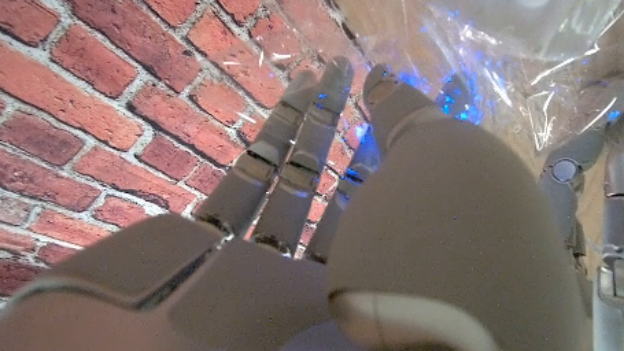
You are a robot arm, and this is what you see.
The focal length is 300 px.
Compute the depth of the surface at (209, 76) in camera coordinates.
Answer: 52.6 centimetres
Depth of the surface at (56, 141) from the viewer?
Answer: 50.2 centimetres
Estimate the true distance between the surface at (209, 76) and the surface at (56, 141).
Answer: 23.7 centimetres
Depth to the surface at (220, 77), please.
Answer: 53.4 centimetres
